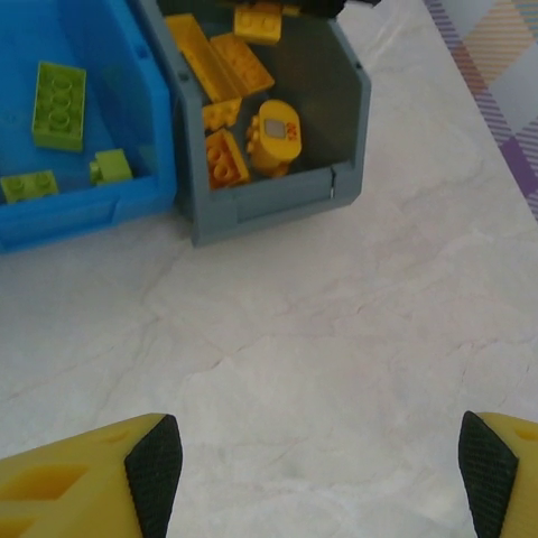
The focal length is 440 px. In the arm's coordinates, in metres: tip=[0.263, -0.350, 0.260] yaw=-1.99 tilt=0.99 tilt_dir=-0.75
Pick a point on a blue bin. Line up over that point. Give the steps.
Blue bin: pixel (94, 36)
Going straight down, the gripper lands at: (155, 469)
Error right in the image ≈ -0.094 m
Error up in the image ≈ 0.275 m
Image right, in the arm's axes = (cos(yaw), sin(yaw)) = (cos(-1.99), sin(-1.99)) = (-0.407, -0.913)
Image up, in the arm's axes = (-sin(yaw), cos(yaw)) = (0.913, -0.407)
Move = error right × image right + error up × image up = -0.094 × (-0.407, -0.913) + 0.275 × (0.913, -0.407) = (0.289, -0.026) m
Goal = tip + move = (0.263, -0.350) + (0.289, -0.026) = (0.552, -0.376) m
Distance to move = √(0.289² + (-0.026)²) = 0.290 m
Already lined up (within 0.02 m)? 0.290 ≥ 0.02, so no
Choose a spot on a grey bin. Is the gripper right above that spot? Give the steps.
Grey bin: pixel (314, 66)
Going straight down, the gripper lands at: (155, 469)
Error right in the image ≈ 0.069 m
Error up in the image ≈ 0.309 m
Image right, in the arm's axes = (cos(yaw), sin(yaw)) = (cos(-1.99), sin(-1.99)) = (-0.407, -0.913)
Image up, in the arm's axes = (-sin(yaw), cos(yaw)) = (0.913, -0.407)
Move = error right × image right + error up × image up = 0.069 × (-0.407, -0.913) + 0.309 × (0.913, -0.407) = (0.254, -0.189) m
Goal = tip + move = (0.263, -0.350) + (0.254, -0.189) = (0.517, -0.539) m
Distance to move = √(0.254² + (-0.189)²) = 0.317 m
Lined up (within 0.02 m)? 0.317 ≥ 0.02, so no
